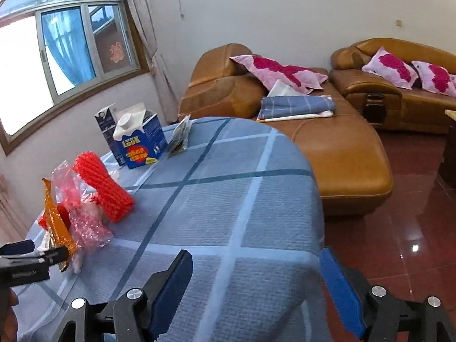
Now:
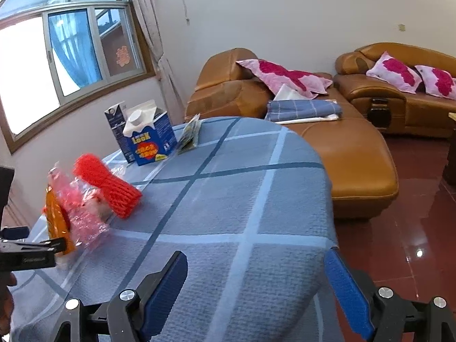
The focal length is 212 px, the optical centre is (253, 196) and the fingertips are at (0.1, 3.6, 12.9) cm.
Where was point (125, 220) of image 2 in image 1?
[116, 227]
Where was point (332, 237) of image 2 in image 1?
[316, 250]
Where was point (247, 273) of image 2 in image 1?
[229, 288]
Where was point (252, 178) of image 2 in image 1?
[239, 186]
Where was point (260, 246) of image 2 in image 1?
[243, 260]
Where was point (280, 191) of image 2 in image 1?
[265, 201]
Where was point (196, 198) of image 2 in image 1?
[183, 206]
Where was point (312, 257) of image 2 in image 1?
[294, 272]
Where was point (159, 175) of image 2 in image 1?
[149, 180]
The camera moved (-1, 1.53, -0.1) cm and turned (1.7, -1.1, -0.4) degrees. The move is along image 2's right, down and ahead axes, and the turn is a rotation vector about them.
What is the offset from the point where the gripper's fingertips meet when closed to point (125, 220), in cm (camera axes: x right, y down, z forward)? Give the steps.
Same point in image 1: (116, 227)
Lens distortion: too large to triangulate
Depth by eye ≈ 23.1 cm
Right of the camera ≈ -16.2 cm
Down from the camera ≈ 3.1 cm
Offset = (right, down, depth) − fingertips = (-16.2, 3.1, 23.1) − (0.1, 3.6, 12.9) = (-16.3, -0.5, 10.2) cm
Is that point where the fingertips would close? no
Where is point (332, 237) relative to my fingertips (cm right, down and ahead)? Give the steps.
Same point in image 1: (316, 250)
Lens distortion: small
Without the rotation = (316, 250) rotated by (-1.7, 1.1, 0.4) degrees = (321, 258)
Shift in y = 258 − 237 = 21 px
Pixels from centre = 258 − 196 = 62 px
Depth = (focal length × move down − pixels from centre × move ahead) ÷ shift = (212 × 1.53 − 62 × (-0.1)) ÷ 21 = (324.36 − (-6.2)) ÷ 21 = 330.56 ÷ 21 = 15.7 cm
Right of the camera ≈ 6.2 cm
Down from the camera ≈ 3.2 cm
Offset = (right, down, depth) − fingertips = (6.2, 3.2, 15.7) − (0.1, 3.6, 12.9) = (6.1, -0.4, 2.8) cm
Is that point where the fingertips would close? no
